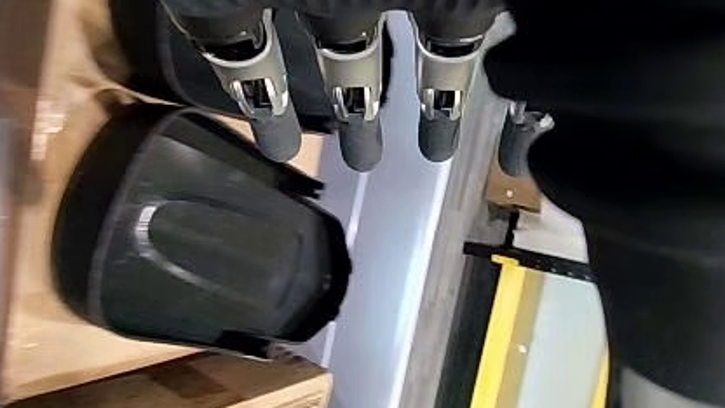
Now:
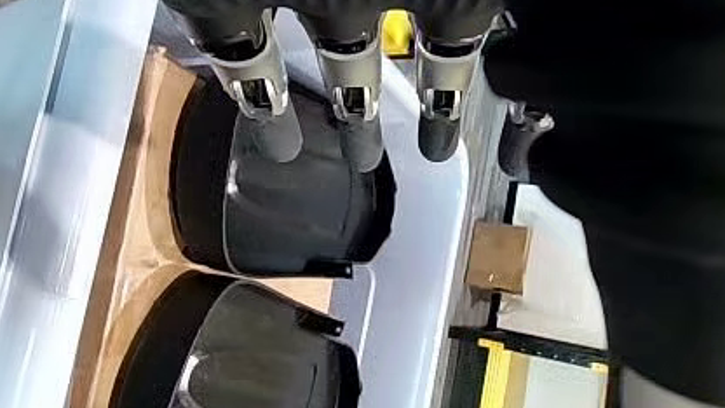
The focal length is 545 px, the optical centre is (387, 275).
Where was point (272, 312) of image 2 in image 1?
[244, 166]
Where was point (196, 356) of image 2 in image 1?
[152, 200]
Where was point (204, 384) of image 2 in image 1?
[164, 232]
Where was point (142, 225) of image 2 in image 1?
[74, 35]
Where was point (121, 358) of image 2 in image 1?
[59, 187]
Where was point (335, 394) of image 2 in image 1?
[325, 272]
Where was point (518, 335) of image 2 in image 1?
[534, 254]
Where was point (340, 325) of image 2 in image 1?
[319, 188]
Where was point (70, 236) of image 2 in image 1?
out of view
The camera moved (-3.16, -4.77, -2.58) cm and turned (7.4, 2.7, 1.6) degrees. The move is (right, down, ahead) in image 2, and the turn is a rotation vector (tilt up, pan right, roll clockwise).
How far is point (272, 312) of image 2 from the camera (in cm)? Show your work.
In image 1: (244, 166)
Lens distortion: small
With the camera's turn undone = (244, 166) rotated by (-7.4, -2.7, -1.6) degrees = (217, 241)
Disparity in y = 241 − 312 = -71 px
Pixels from centre = 241 − 275 = -34 px
Depth = (focal length × move down − pixels from centre × move ahead) / disparity = (545 × (-4.77) − (-34) × (-2.58)) / (-71) = (-2599.65 − 87.72) / (-71) = -2687.37 / (-71) = 37.9 cm
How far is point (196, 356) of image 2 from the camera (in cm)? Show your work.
In image 1: (152, 200)
Lens distortion: small
With the camera's turn undone = (152, 200) rotated by (-7.4, -2.7, -1.6) degrees = (122, 277)
Disparity in y = 277 − 356 = -79 px
Pixels from centre = 277 − 275 = 2 px
Depth = (focal length × move down − pixels from centre × move ahead) / disparity = (545 × (-4.77) − 2 × (-2.58)) / (-79) = (-2599.65 − (-5.16)) / (-79) = -2594.49 / (-79) = 32.8 cm
